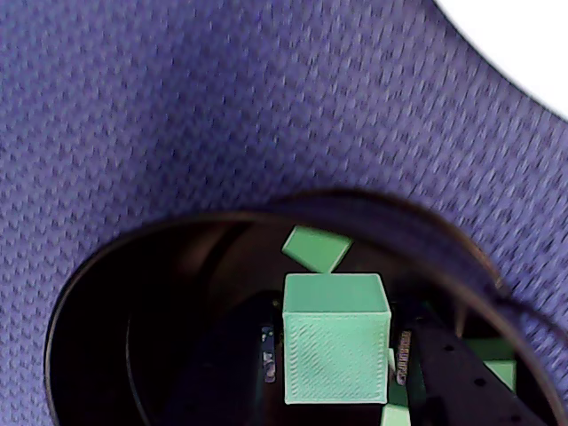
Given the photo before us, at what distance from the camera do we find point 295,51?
0.203m

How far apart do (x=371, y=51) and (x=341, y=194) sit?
6.4cm

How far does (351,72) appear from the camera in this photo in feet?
0.654

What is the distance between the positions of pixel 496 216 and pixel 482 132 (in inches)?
1.45

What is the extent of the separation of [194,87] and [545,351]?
20.8 centimetres

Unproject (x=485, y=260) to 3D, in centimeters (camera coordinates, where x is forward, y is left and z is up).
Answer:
(20.3, -7.3, -2.2)

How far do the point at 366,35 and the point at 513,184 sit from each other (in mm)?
89

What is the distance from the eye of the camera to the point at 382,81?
7.76 inches

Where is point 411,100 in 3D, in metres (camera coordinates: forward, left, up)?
(0.196, -0.038, 0.046)

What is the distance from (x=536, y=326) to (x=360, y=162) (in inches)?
4.42

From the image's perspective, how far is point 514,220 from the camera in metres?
0.197

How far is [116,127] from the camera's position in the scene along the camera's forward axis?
0.228 metres

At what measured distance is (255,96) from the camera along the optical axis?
211 mm

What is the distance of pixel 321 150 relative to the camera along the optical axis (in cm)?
21.1

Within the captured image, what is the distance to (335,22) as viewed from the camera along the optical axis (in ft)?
0.642

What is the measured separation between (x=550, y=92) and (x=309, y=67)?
0.344 feet

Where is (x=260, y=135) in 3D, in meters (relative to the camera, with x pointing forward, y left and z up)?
(0.215, 0.026, 0.033)

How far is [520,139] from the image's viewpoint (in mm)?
187
